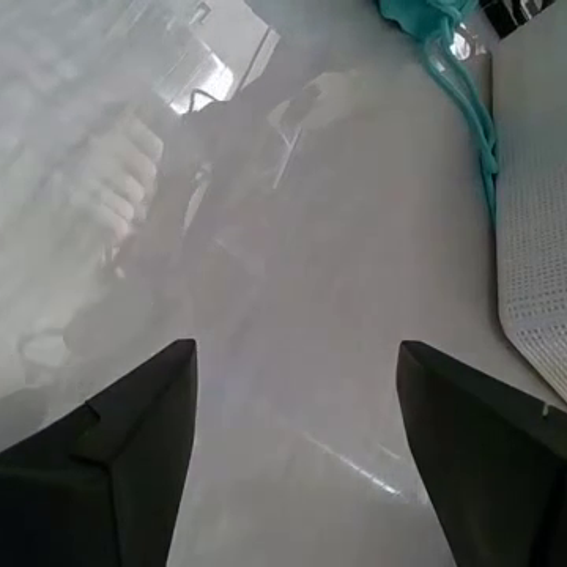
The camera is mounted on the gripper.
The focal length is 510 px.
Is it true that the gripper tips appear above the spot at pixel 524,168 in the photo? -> No.
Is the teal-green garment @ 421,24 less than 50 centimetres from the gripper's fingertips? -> Yes.
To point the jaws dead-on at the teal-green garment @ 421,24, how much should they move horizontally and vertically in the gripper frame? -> Right: 10.1 centimetres; up: 9.9 centimetres.
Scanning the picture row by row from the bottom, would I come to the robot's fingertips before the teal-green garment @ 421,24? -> Yes.
